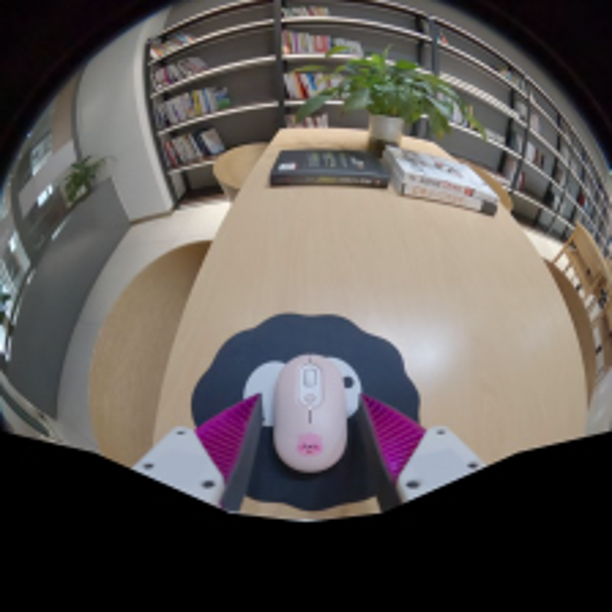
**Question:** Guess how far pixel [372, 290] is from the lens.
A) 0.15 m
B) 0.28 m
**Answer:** B

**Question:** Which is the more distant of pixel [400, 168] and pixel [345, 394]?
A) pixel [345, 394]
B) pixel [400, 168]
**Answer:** B

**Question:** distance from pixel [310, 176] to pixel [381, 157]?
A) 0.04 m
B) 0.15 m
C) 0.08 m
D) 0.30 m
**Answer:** D

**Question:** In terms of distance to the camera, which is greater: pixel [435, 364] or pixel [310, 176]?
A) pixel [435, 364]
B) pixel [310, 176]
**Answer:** B

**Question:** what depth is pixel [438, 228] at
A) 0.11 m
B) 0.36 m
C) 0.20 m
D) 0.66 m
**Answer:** B

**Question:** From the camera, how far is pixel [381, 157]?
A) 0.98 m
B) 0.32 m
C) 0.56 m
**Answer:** C

